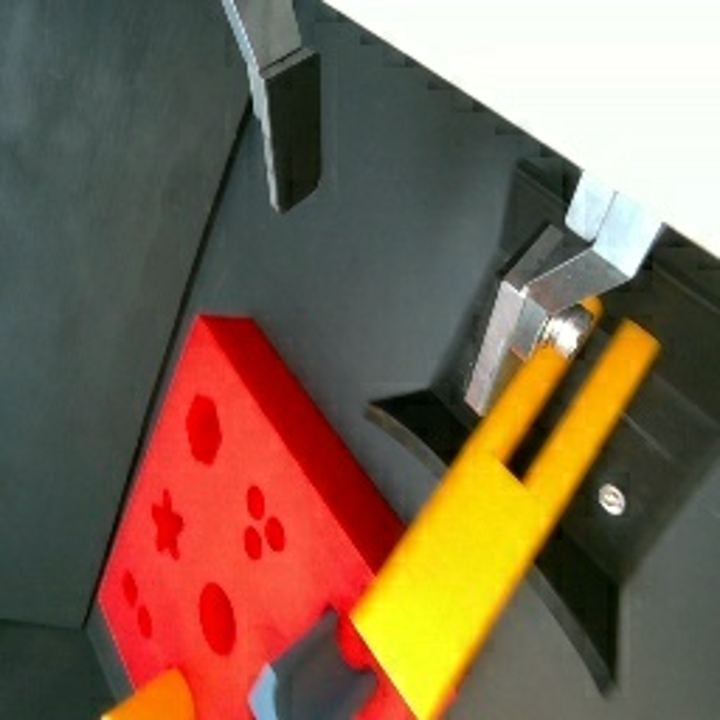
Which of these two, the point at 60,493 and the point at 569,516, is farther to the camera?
the point at 60,493

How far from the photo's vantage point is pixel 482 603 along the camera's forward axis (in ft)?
0.531

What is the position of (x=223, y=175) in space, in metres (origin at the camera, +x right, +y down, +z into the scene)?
(-0.100, -0.110, 0.343)

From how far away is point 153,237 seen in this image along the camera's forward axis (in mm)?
349

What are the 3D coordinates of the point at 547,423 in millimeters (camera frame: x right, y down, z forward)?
(98, 23, 220)

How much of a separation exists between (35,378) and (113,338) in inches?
2.86

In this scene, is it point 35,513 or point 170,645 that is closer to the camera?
point 170,645

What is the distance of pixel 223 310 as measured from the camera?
0.355 m

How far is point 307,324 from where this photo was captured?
0.309 meters

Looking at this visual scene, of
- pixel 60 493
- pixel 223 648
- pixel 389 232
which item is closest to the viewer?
pixel 389 232

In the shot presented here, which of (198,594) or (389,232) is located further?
(198,594)

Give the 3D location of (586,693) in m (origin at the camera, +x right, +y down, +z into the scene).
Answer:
(0.118, 0.125, 0.219)

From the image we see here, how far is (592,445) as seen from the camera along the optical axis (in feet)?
0.573

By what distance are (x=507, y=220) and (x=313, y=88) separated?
112 millimetres

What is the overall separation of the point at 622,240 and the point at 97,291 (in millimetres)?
376

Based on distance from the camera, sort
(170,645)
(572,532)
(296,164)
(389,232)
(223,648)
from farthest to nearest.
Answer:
(170,645)
(223,648)
(389,232)
(572,532)
(296,164)

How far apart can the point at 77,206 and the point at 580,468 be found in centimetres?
35.9

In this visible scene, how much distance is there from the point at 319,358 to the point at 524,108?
0.239m

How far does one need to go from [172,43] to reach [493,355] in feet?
0.979

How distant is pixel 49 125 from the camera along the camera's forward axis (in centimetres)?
30.9

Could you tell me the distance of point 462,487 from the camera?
178 millimetres

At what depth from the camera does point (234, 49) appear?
0.312 metres

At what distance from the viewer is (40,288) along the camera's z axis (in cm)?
34.8
